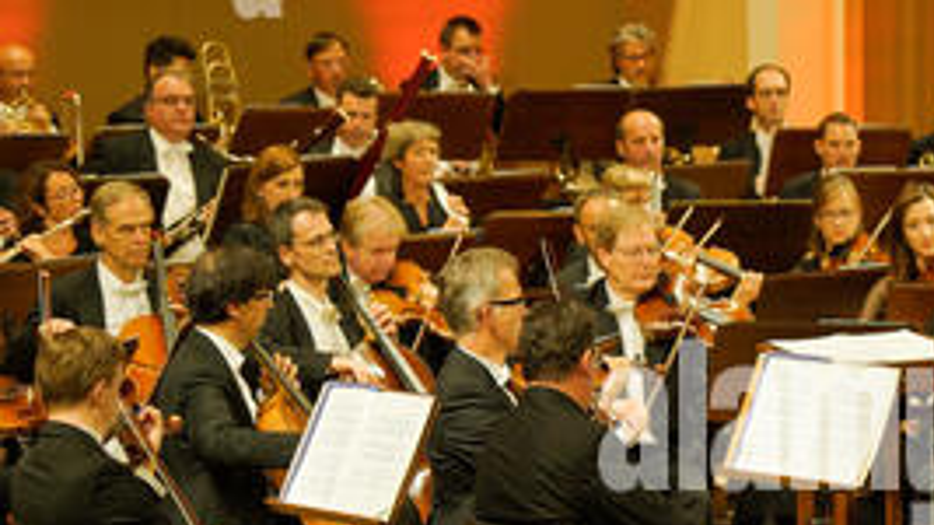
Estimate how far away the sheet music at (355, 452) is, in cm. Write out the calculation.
Edges: (379, 388), (333, 518)
Real size ≈ 27.1 cm
Apparent size = √((379 − 333)² + (518 − 388)²) = 138 px
Focal length ≈ 5020 px
Distance = focal length × real size ÷ apparent size = 5020 × 27.1 ÷ 138 = 985.8 cm
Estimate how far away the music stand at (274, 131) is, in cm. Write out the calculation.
Edges: (237, 122), (332, 119)
Real size ≈ 34.1 cm
Apparent size = √((332 − 237)² + (122 − 119)²) = 95 px
Distance = focal length × real size ÷ apparent size = 5020 × 34.1 ÷ 95 = 1801.9 cm
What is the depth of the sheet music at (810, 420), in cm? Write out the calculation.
Edges: (734, 423), (895, 423)
Real size ≈ 34.3 cm
Apparent size = 895 − 734 = 161 px
Distance = focal length × real size ÷ apparent size = 5020 × 34.3 ÷ 161 = 1069.5 cm
